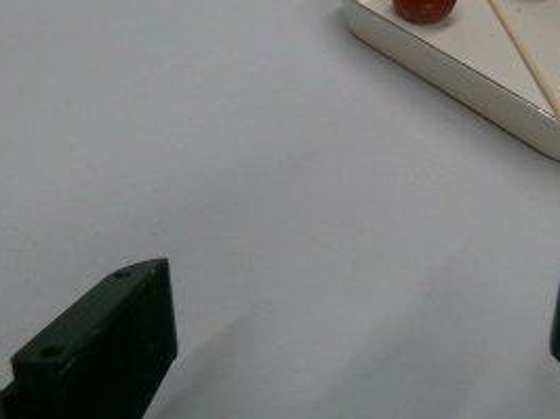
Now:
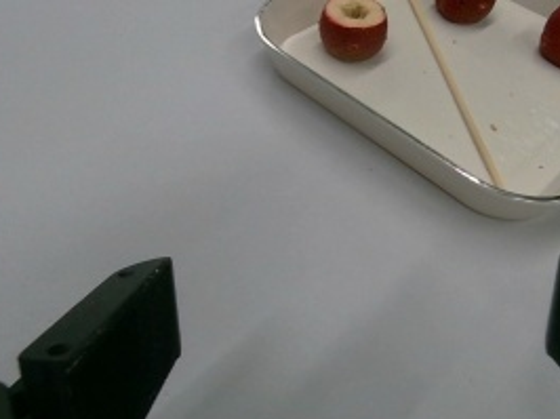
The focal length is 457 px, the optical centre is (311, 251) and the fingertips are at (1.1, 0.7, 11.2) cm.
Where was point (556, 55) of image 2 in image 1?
out of view
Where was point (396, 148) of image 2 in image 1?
[472, 95]
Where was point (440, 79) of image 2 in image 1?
[508, 41]
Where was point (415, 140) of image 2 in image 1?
[485, 77]
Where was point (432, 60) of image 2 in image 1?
[499, 24]
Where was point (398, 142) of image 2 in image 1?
[470, 82]
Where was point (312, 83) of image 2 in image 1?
[386, 32]
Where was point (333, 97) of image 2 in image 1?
[411, 48]
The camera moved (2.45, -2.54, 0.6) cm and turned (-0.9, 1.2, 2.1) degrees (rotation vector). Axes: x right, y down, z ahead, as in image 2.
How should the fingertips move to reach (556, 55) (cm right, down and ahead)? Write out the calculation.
In image 1: out of view, so can't triangulate
Estimated depth ≈ 20.3 cm
Right of the camera = (x − centre x) × depth ÷ focal length = (556 − 311) × 20.3 ÷ 457 = 10.9 cm
Down from the camera = (y − centre y) × depth ÷ focal length = (55 − 251) × 20.3 ÷ 457 = -8.7 cm
Offset = (right, down, depth) − fingertips = (10.9, -8.7, 20.3) − (1.1, 0.7, 11.2) = (9.8, -9.4, 9.1) cm
Between the fingers? no
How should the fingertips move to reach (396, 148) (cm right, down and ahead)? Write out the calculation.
In image 1: (472, 95)
Lens distortion: small
Corrected for the turn = (472, 95) rotated by (0.9, -1.2, -2.1) degrees = (456, 82)
Parallax in y = 82 − 148 = -66 px
Pixels from centre = 82 − 251 = -169 px
Depth = (focal length × move down − pixels from centre × move ahead) ÷ parallax = (457 × (-2.54) − (-169) × 0.6) ÷ (-66) = (-1160.78 − (-101.4)) ÷ (-66) = -1059.38 ÷ (-66) = 16.1 cm
Right of the camera = (x − centre x) × depth ÷ focal length = (396 − 311) × 16.1 ÷ 457 = 3.0 cm
Down from the camera = (y − centre y) × depth ÷ focal length = (148 − 251) × 16.1 ÷ 457 = -3.6 cm
Offset = (right, down, depth) − fingertips = (3.0, -3.6, 16.1) − (1.1, 0.7, 11.2) = (1.9, -4.3, 4.9) cm
Between the fingers? no
